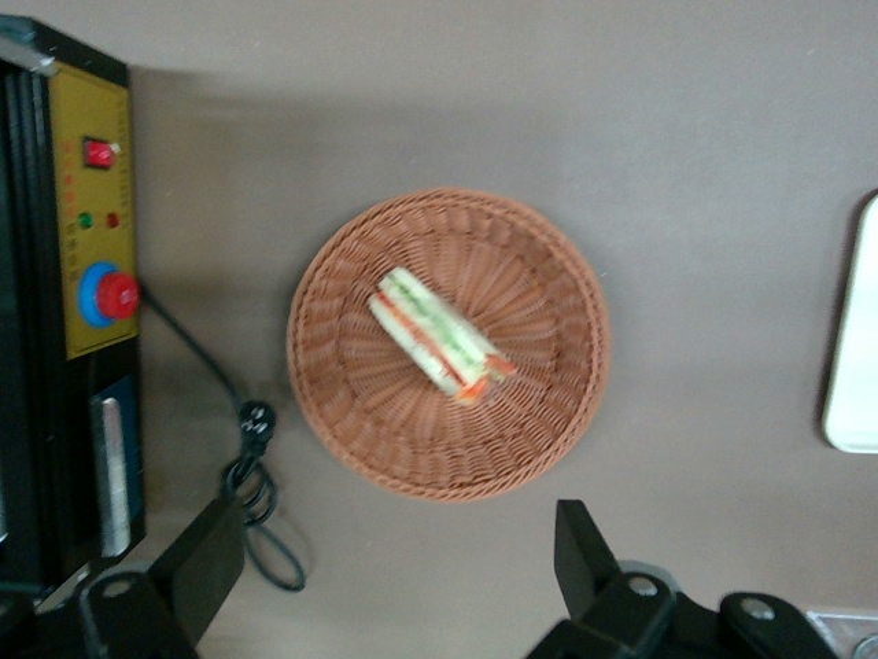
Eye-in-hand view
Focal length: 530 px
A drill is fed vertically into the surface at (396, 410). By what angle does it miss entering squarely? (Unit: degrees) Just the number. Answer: 3
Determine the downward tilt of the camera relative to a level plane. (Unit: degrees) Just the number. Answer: 79
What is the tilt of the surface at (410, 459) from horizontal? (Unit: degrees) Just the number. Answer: 57
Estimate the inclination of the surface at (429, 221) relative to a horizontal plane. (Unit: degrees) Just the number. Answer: 59
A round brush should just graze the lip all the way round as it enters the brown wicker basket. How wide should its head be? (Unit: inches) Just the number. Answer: 10.8
